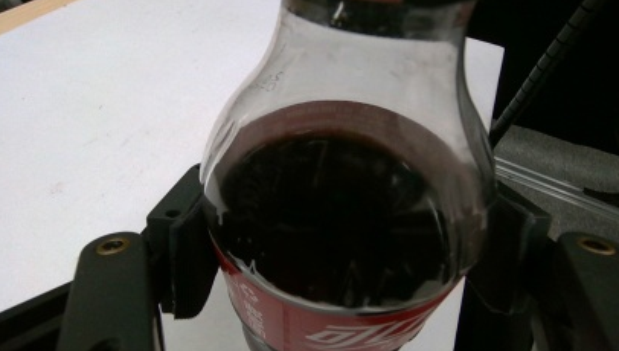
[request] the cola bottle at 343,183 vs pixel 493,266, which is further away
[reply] pixel 493,266
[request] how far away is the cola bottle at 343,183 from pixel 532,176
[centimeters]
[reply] 119.4
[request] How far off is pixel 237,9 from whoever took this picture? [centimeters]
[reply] 41.2
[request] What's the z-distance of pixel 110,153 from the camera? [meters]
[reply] 0.255
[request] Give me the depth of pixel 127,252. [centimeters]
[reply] 6.9
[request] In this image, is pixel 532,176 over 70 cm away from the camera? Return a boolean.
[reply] True
